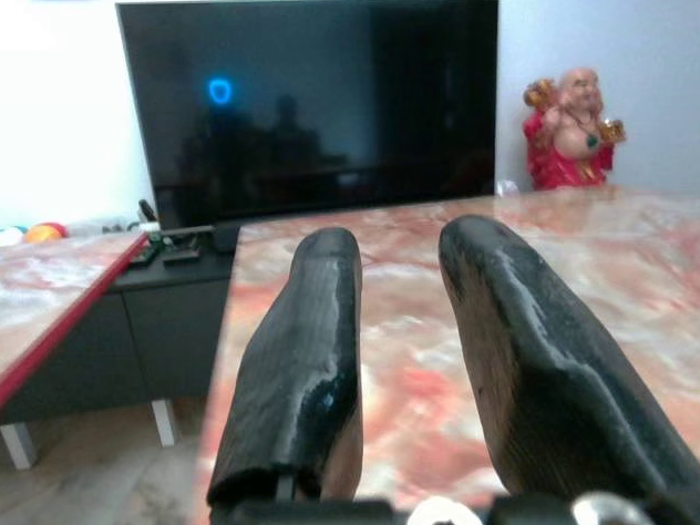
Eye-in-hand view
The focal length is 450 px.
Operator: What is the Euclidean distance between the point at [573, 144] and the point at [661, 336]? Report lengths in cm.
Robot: 116.6 cm.
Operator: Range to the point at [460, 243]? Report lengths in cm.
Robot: 9.0 cm.
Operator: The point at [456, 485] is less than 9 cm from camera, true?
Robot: No.
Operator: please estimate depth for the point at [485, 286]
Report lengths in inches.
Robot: 2.9 in.
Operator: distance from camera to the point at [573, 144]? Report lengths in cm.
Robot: 135.5 cm.
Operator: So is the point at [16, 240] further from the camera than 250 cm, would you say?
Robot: No.
